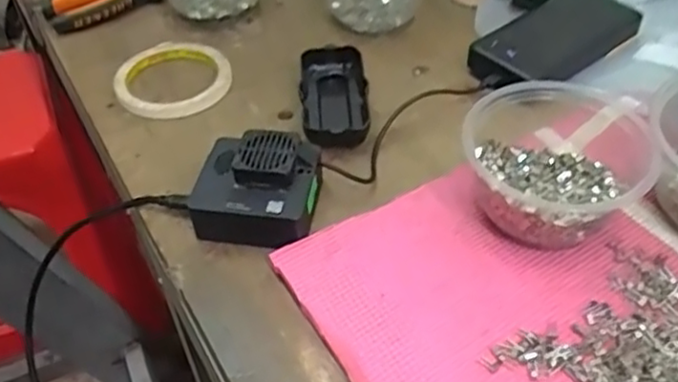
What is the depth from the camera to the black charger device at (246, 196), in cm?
45.5
